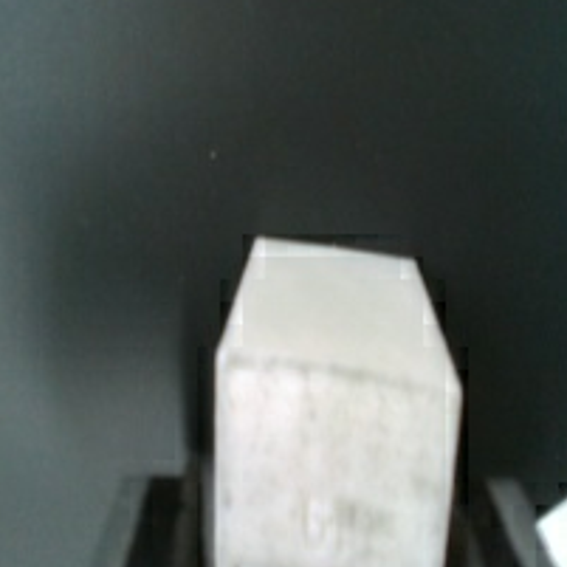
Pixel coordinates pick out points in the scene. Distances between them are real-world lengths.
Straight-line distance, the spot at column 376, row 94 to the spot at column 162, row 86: 4.0cm.
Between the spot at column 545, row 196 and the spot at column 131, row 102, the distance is 7.8cm.
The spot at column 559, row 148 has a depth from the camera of 8.0cm.
